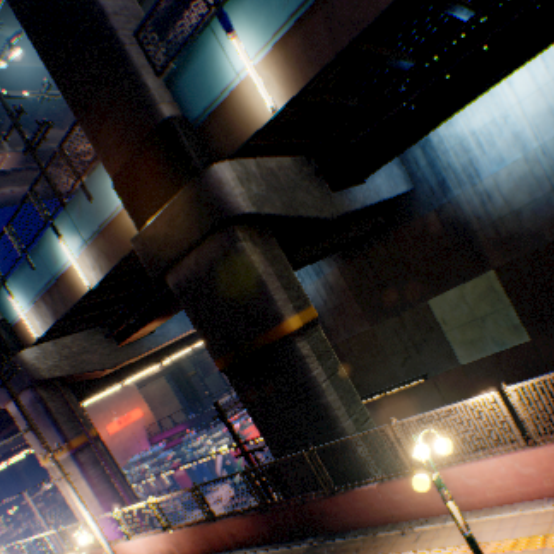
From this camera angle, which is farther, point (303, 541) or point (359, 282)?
point (359, 282)

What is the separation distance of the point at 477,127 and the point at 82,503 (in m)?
18.7

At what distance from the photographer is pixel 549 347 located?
19209 millimetres

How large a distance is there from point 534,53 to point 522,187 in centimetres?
553

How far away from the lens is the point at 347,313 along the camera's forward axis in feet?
79.4

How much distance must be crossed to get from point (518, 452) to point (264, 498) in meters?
7.21

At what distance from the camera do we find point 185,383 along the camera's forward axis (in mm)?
67256

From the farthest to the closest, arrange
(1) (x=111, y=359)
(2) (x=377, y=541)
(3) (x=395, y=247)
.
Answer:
(1) (x=111, y=359), (3) (x=395, y=247), (2) (x=377, y=541)

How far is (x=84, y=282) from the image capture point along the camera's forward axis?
19.8 metres

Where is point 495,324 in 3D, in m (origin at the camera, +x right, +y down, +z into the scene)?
(8.36, 1.85, 20.25)

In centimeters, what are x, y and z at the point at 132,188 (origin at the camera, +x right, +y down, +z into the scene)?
(-386, -227, 1572)

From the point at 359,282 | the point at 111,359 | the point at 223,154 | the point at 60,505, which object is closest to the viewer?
the point at 223,154

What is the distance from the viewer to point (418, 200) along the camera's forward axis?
20.9 m

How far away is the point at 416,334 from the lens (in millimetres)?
22402

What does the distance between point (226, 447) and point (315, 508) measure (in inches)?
696

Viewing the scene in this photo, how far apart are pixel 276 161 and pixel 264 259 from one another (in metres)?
2.96

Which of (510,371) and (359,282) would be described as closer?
(510,371)

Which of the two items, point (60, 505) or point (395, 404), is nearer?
point (395, 404)

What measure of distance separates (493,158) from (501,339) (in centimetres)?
665

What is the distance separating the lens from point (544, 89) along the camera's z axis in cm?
1751

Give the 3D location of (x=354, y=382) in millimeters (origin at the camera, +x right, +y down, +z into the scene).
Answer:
(3680, 5002, 25003)

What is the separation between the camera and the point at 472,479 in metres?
9.85

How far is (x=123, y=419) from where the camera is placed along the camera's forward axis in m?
58.1
